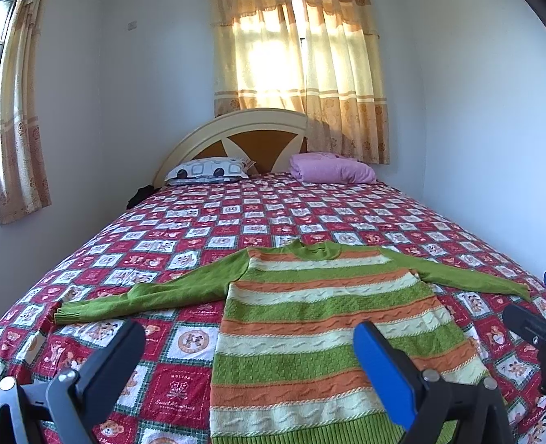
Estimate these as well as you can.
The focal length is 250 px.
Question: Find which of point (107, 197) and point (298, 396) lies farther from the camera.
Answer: Point (107, 197)

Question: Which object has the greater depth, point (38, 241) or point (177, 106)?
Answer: Point (177, 106)

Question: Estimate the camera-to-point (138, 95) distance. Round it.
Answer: 1.8 m

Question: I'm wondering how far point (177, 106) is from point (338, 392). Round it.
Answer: 2.2 m

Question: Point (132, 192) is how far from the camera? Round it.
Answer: 2.0 m

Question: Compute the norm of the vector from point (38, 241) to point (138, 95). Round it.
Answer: 1.5 m

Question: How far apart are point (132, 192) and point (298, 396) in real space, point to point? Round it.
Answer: 2.3 m

